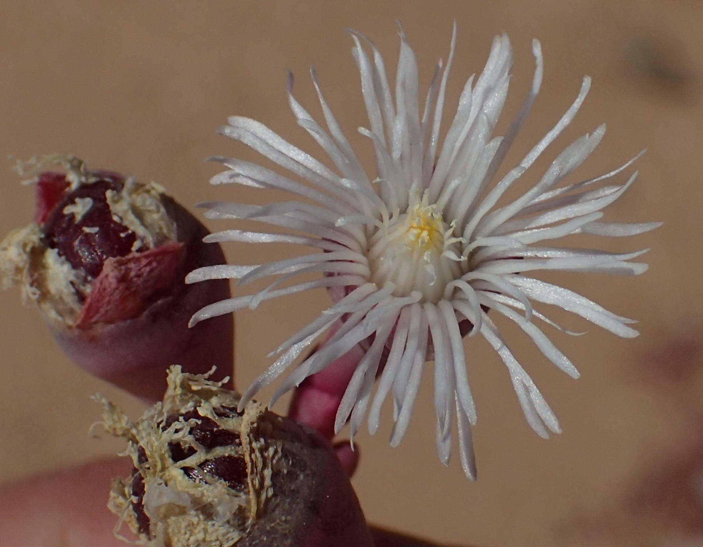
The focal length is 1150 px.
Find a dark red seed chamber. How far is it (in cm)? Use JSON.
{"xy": [205, 467], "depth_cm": 4.7}
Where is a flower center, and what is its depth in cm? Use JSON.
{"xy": [415, 253], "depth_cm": 5.1}
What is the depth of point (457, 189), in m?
0.054
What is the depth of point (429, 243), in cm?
5.1
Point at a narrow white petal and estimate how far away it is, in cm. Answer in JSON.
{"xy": [389, 369], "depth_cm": 4.9}
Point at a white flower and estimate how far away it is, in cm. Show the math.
Location: (423, 240)
Edges: (208, 236), (654, 226)
Span in the image = sqrt((654 - 208)^2 + (236 - 226)^2) = 446 px
Real span ≈ 2.0 cm
Distance = focal length * real span / span in the image = 1150 * 2.0 / 446 = 5.2 cm
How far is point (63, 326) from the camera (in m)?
0.052
